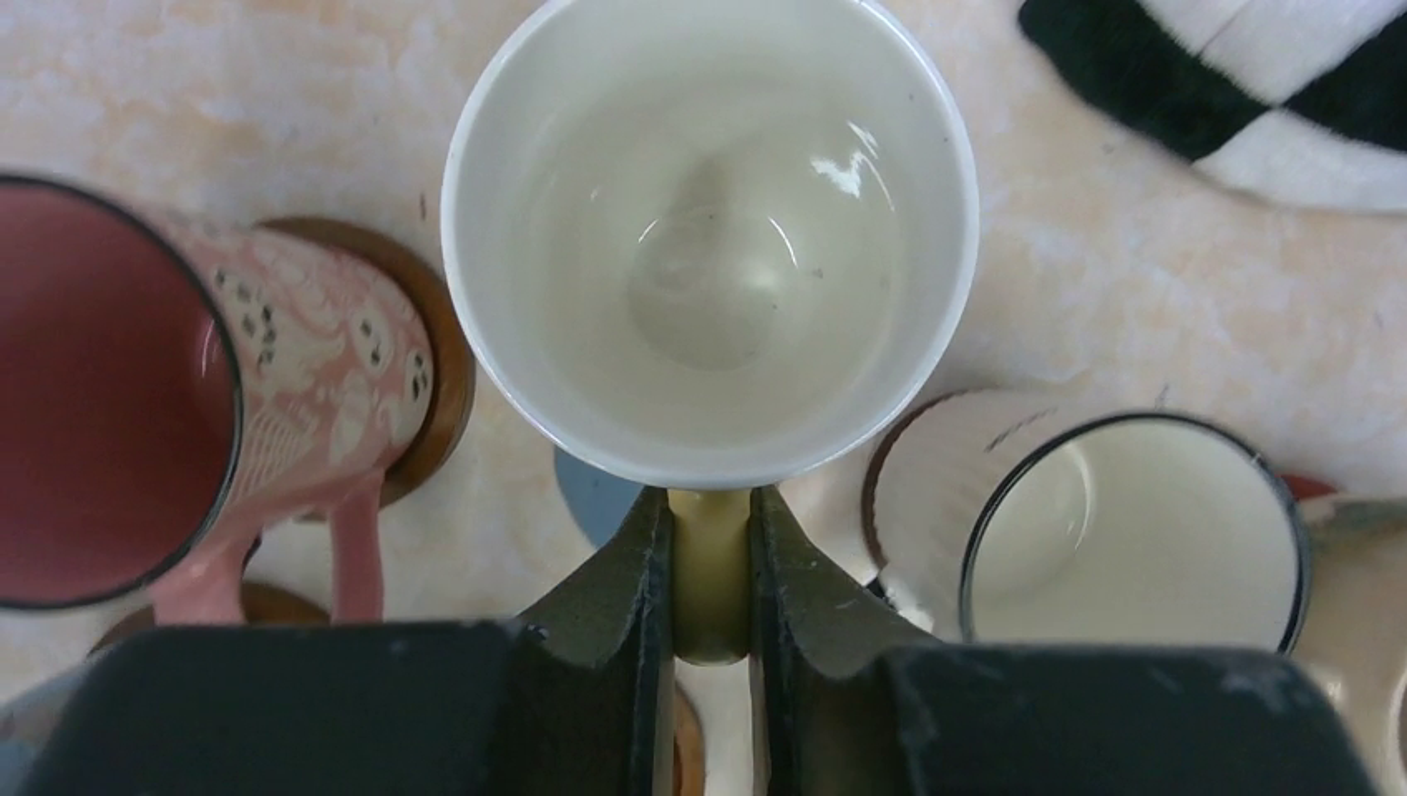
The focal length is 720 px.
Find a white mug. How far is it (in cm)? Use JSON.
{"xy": [710, 198], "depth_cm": 14.5}
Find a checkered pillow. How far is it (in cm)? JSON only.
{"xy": [1258, 82], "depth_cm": 21.0}
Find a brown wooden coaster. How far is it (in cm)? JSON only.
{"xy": [422, 289], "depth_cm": 25.5}
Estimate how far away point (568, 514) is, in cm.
27.3
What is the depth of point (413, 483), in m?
0.263
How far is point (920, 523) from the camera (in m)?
0.207
